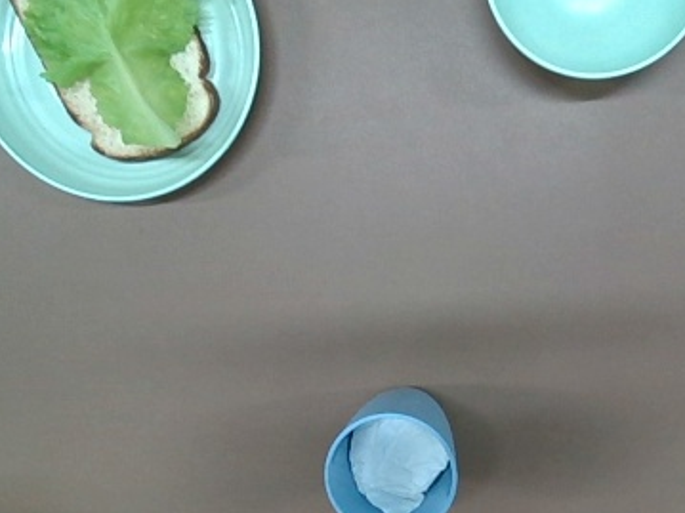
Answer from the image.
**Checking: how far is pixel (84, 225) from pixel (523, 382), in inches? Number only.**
13.0

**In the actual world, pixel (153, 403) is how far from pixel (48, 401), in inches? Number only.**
3.2

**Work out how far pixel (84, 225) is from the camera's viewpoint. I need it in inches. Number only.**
21.7

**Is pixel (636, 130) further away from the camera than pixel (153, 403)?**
no

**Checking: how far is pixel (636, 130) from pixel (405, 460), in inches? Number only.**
10.7

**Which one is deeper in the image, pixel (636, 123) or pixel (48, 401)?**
pixel (48, 401)

